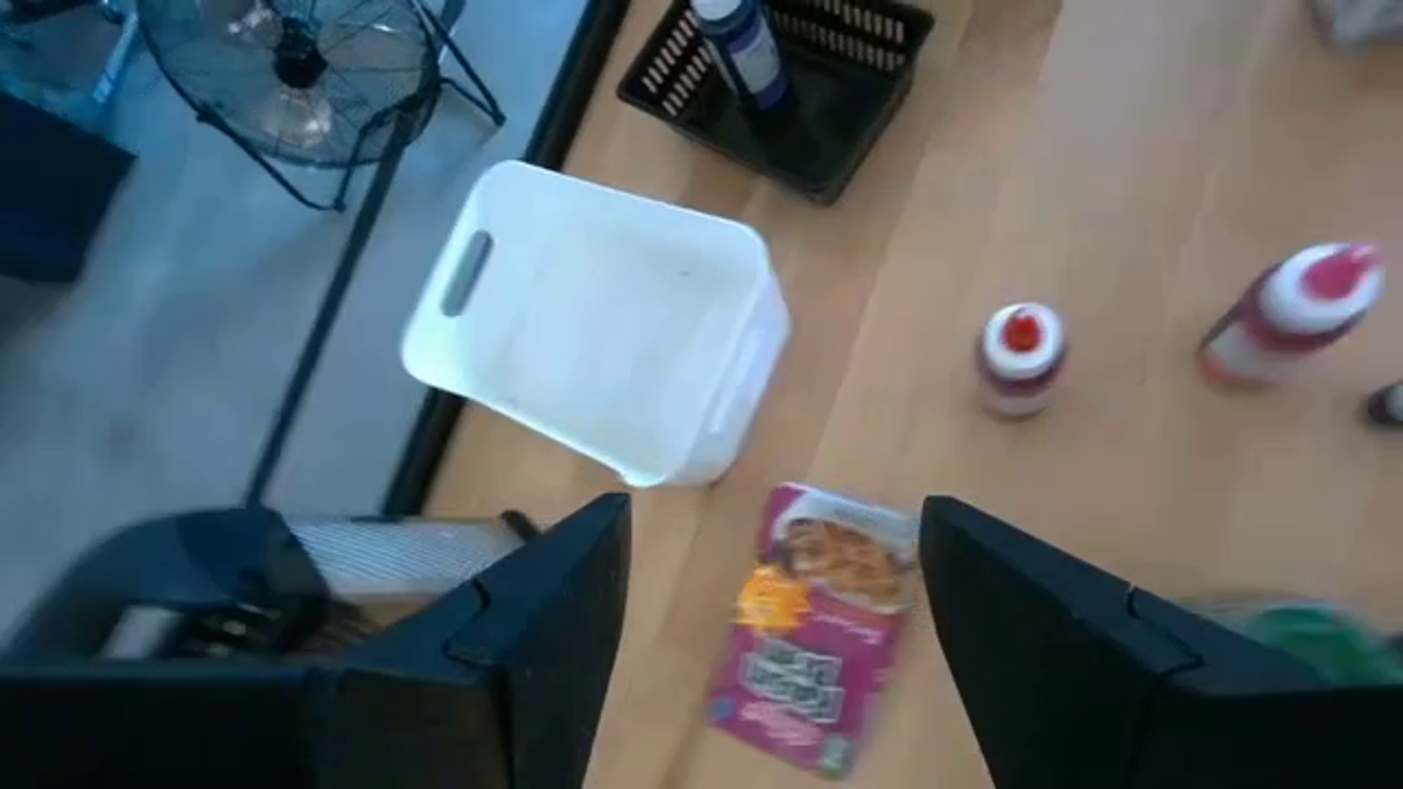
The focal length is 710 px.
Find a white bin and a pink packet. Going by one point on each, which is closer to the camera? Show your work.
White bin: pixel (597, 349), depth ~ 45.4 cm
Pink packet: pixel (810, 632), depth ~ 33.5 cm
Compare the depths: 33.5 < 45.4
Closer: pink packet
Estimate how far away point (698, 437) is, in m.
0.342
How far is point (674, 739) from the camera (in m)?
0.389
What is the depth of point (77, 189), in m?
2.157
